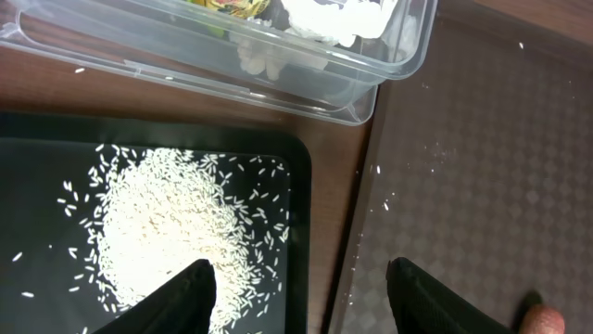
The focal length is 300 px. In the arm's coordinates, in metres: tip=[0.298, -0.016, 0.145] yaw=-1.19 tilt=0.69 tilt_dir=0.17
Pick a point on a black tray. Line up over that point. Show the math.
Black tray: pixel (48, 143)
Going straight down, the gripper lands at: (263, 248)
Offset right in the picture ~ -0.170 m
Offset up in the picture ~ 0.078 m
Picture right, in the arm's axes = (cos(yaw), sin(yaw)) = (cos(-1.19), sin(-1.19)) = (0.372, -0.928)
Picture up, in the arm's axes = (-sin(yaw), cos(yaw)) = (0.928, 0.372)
Move = offset right * picture right + offset up * picture up = -0.170 * (0.372, -0.928) + 0.078 * (0.928, 0.372) = (0.009, 0.187) m
Goal = tip + move = (0.298, -0.016) + (0.009, 0.187) = (0.307, 0.171) m
Length of the move = sqrt(0.009**2 + 0.187**2) = 0.187 m
Lined up before moving (within 0.02 m)? 0.187 >= 0.02, so no
